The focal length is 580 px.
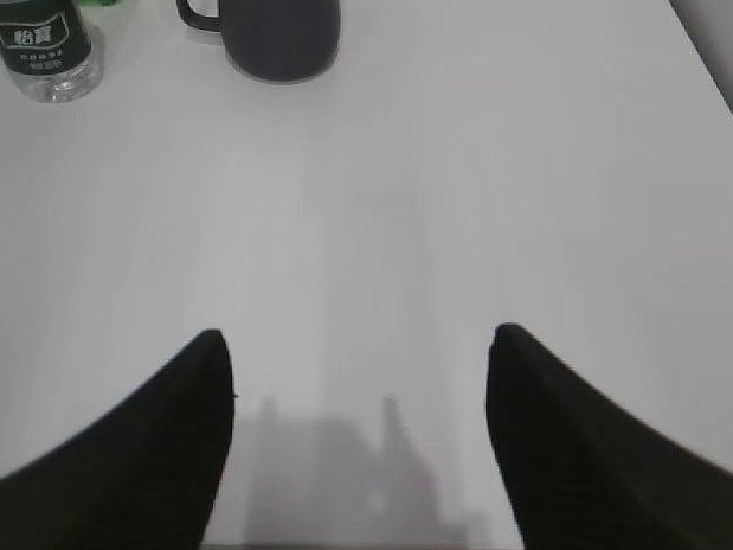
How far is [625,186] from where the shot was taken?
0.384m

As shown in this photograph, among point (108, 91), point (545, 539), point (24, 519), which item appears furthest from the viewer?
point (108, 91)

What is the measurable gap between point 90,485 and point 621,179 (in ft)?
1.269

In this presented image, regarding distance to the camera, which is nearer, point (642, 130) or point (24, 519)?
point (24, 519)

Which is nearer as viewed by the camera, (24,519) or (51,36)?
(24,519)

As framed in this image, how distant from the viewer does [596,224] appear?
0.366 metres

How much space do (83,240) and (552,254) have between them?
10.88 inches

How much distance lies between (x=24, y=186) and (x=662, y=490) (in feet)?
1.269

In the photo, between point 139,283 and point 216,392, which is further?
point 139,283

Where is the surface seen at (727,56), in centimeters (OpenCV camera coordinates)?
(29.5, -17.9, 47.0)

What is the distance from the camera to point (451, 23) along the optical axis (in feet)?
1.561

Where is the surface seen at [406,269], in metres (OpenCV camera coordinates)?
(0.024, -0.003, 0.340)

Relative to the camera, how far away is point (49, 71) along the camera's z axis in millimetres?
377

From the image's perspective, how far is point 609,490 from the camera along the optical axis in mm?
68

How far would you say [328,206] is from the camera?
0.362 m

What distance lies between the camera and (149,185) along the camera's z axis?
0.364 meters

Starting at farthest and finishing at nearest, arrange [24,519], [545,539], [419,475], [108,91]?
[108,91]
[419,475]
[545,539]
[24,519]

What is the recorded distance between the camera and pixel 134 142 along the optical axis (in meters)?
0.382

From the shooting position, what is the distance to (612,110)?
0.425m

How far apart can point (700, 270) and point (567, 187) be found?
9.2cm

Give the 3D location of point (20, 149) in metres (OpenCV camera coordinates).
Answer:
(-0.221, -0.080, 0.374)

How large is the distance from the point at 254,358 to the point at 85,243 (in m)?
0.124
